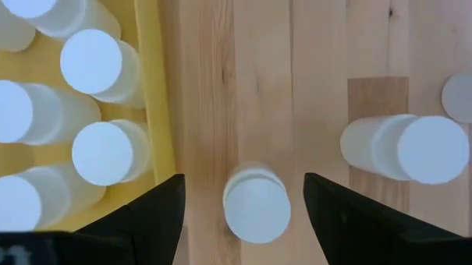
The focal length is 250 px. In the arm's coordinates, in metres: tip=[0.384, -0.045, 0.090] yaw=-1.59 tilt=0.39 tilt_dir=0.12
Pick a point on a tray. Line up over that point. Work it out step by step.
Tray: at (30, 65)
Going straight down, the gripper lands at: (246, 178)
Offset right in the image ≈ -0.180 m
Offset up in the image ≈ 0.088 m
Image right, in the arm's axes = (cos(yaw), sin(yaw)) = (cos(-1.59), sin(-1.59)) = (-0.019, -1.000)
Image up, in the arm's axes = (-sin(yaw), cos(yaw)) = (1.000, -0.019)
Move = offset right × image right + offset up × image up = -0.180 × (-0.019, -1.000) + 0.088 × (1.000, -0.019) = (0.091, 0.178) m
New position = tip + move = (0.384, -0.045) + (0.091, 0.178) = (0.475, 0.133) m
Length of the move = √(0.091² + 0.178²) = 0.200 m
Lined up before the move (within 0.02 m)? 0.200 ≥ 0.02, so no
